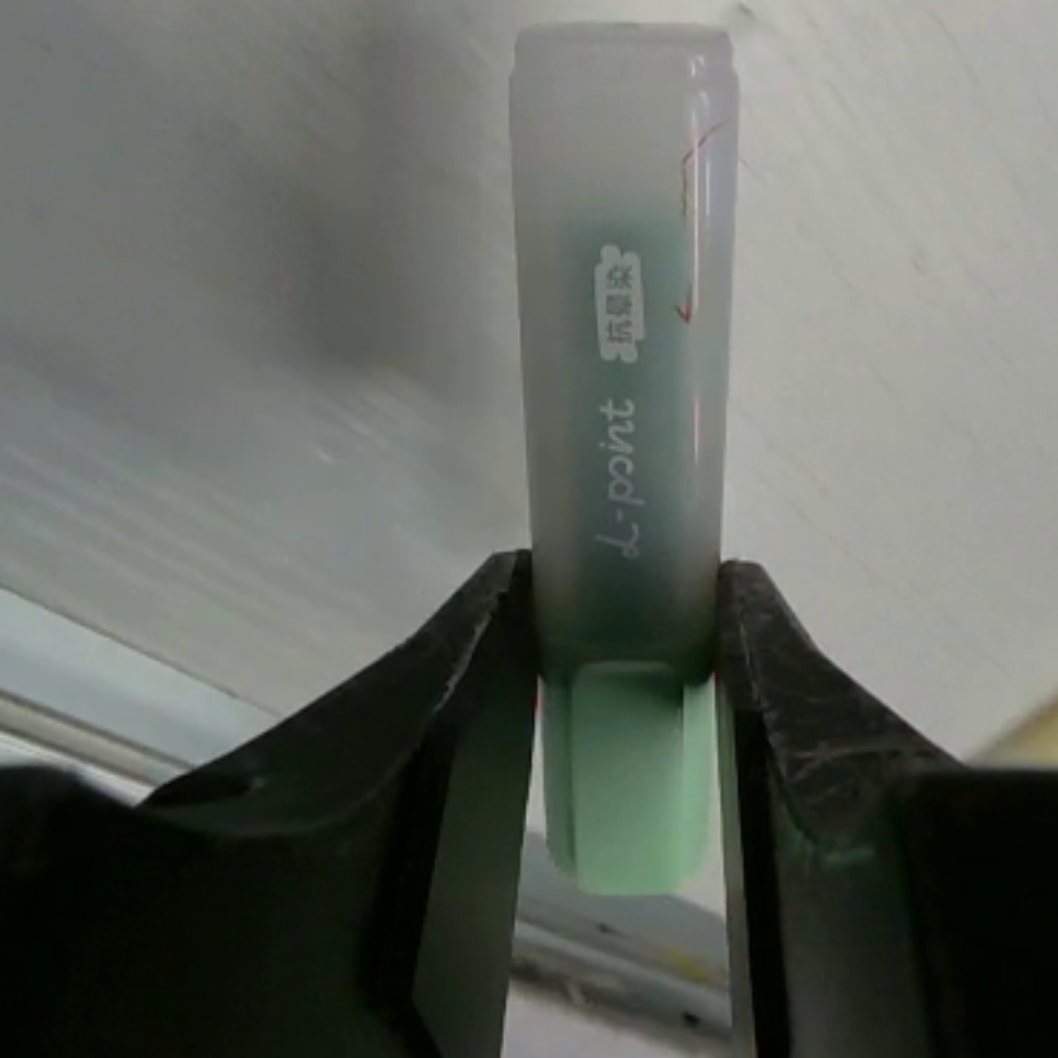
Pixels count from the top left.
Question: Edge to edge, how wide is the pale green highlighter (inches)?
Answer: 0.9 in.

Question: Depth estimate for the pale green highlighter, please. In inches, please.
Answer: 4.9 in.

